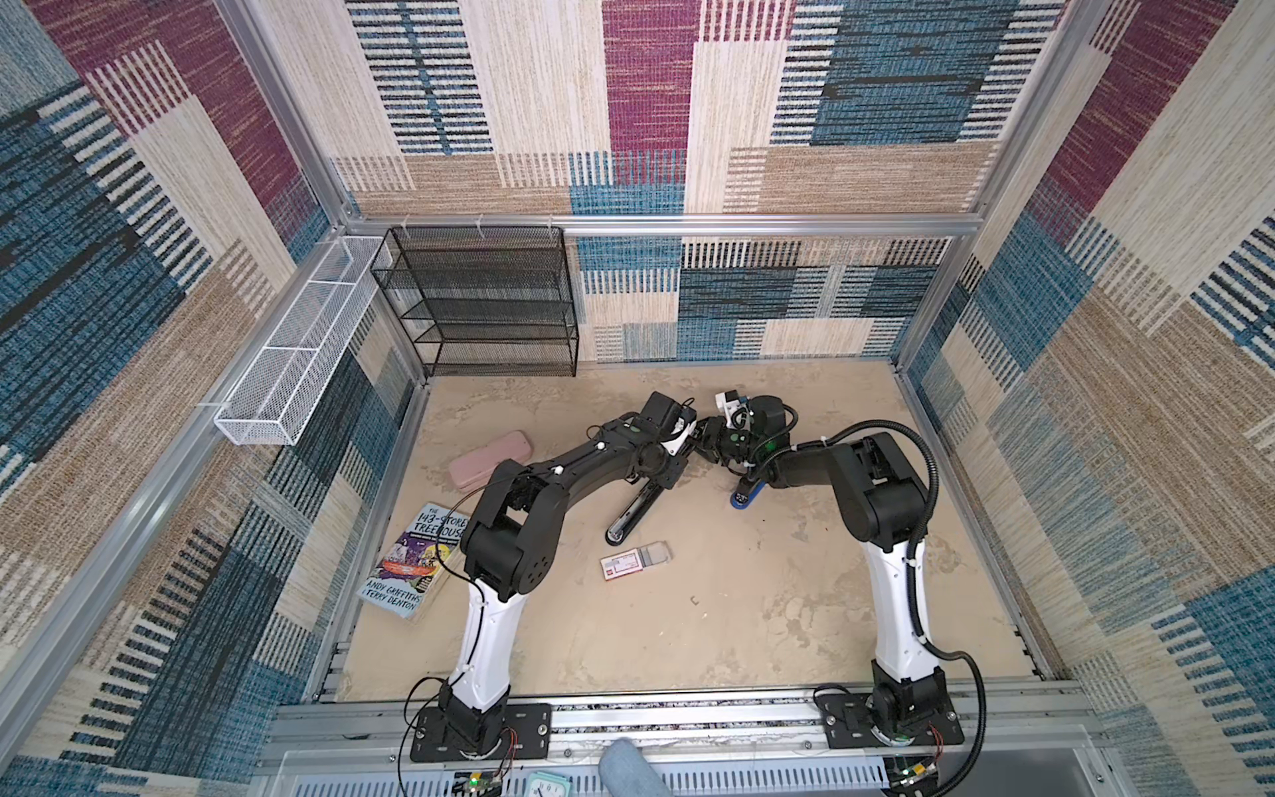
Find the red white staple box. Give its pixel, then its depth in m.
(625, 562), 0.905 m
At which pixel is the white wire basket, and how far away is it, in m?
(276, 398), 0.718 m
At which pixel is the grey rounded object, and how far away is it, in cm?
(625, 771), 68.8 cm
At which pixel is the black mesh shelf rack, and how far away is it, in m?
(474, 301), 1.125 m
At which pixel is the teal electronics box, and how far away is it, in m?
(545, 783), 0.686 m
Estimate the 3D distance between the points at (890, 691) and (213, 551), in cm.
91.3
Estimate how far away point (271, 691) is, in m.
0.76
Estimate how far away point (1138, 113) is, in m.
0.68
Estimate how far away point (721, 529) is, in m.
0.96
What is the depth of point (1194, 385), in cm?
61.0
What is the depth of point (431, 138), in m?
0.85
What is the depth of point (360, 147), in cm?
86.1
